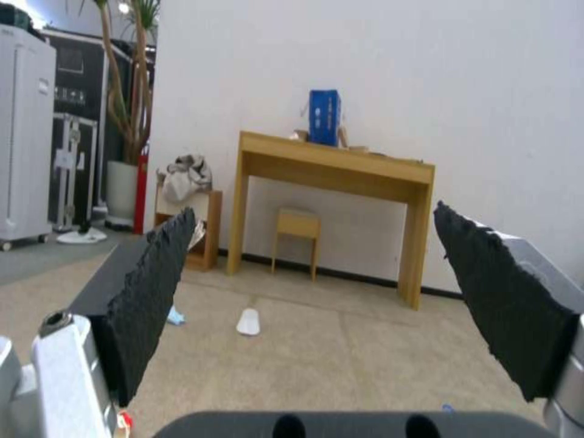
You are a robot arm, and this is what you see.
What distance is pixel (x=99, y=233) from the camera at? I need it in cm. The depth of pixel (x=99, y=233) is 243 centimetres.
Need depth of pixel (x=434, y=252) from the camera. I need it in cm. From the lens, pixel (x=434, y=252) is about 245 centimetres away.
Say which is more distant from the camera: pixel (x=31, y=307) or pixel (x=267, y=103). Of pixel (x=31, y=307) and pixel (x=267, y=103), the more distant from the viewpoint is pixel (x=267, y=103).
